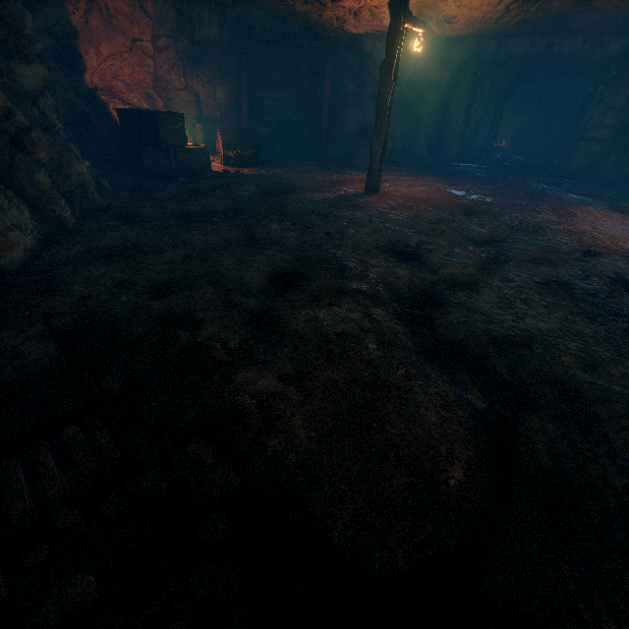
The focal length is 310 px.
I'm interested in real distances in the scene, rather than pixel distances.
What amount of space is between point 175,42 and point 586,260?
15294mm

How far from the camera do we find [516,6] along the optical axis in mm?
8969

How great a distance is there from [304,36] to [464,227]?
37.0 feet

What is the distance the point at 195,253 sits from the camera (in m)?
5.23

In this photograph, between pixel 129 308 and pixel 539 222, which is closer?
pixel 129 308

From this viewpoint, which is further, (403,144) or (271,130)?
(403,144)

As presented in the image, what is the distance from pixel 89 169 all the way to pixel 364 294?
25.6 ft

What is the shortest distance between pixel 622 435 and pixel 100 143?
1392 cm

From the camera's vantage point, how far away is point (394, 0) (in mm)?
7367

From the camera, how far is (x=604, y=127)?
13016 mm

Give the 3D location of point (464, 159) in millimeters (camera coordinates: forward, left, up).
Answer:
(17312, -8250, 8521)

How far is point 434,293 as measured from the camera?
4.52 m

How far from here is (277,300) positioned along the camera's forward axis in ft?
13.2

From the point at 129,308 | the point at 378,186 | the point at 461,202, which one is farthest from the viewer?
the point at 378,186

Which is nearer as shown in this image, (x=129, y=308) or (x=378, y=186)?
(x=129, y=308)

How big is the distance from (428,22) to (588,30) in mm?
6894

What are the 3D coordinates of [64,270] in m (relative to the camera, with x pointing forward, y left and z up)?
(4.29, 3.41, 0.60)

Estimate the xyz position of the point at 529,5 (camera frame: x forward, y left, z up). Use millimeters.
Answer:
(8930, -6097, 8776)

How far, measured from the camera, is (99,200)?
22.2ft

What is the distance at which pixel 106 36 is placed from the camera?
10.4 metres

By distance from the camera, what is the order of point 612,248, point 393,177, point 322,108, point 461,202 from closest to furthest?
point 612,248 < point 461,202 < point 393,177 < point 322,108

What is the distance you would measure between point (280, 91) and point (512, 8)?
31.0 ft

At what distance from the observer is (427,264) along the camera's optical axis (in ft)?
17.7
